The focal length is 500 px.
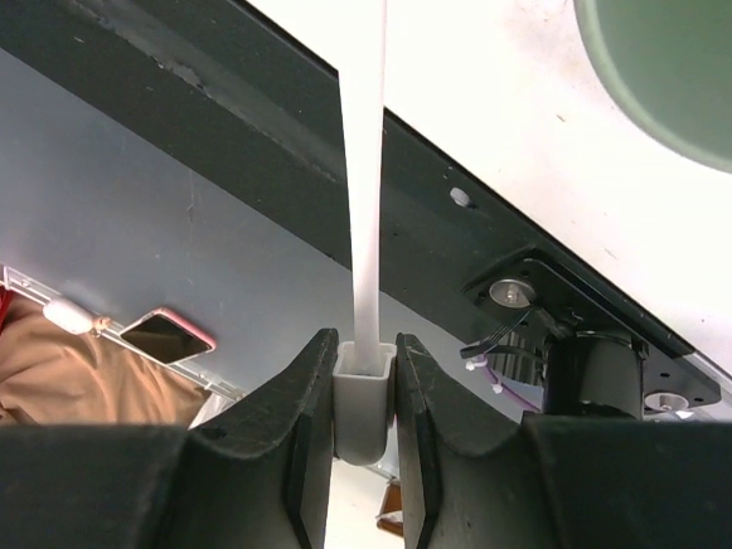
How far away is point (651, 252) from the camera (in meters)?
0.278

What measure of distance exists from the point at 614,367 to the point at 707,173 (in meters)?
0.133

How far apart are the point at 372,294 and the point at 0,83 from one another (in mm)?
358

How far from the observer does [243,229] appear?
15.10 inches

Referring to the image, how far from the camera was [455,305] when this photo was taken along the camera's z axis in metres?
0.377

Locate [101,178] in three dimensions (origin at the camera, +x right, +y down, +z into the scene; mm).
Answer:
(-207, -75, 389)

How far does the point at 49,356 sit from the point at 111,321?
0.352m

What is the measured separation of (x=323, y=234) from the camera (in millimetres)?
357

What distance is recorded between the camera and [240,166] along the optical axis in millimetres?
328

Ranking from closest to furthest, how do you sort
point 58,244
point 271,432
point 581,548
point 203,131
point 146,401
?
1. point 581,548
2. point 271,432
3. point 203,131
4. point 58,244
5. point 146,401

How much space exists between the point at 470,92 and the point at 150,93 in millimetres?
193

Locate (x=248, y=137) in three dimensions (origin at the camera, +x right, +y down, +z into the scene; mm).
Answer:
(-72, -84, 305)

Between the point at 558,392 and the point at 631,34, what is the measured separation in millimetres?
271

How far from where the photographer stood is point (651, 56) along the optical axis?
3.37 inches

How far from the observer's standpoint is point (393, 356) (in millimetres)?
130

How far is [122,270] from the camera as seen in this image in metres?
0.505

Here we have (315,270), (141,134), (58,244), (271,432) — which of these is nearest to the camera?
(271,432)

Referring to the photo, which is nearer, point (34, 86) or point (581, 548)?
point (581, 548)

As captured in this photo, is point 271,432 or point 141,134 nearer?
point 271,432

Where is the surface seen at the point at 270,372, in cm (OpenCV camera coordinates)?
(-11.6, 11.8, 60.1)

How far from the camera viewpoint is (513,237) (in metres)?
0.305

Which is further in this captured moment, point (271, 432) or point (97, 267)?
point (97, 267)

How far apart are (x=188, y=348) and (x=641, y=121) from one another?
22.99 inches
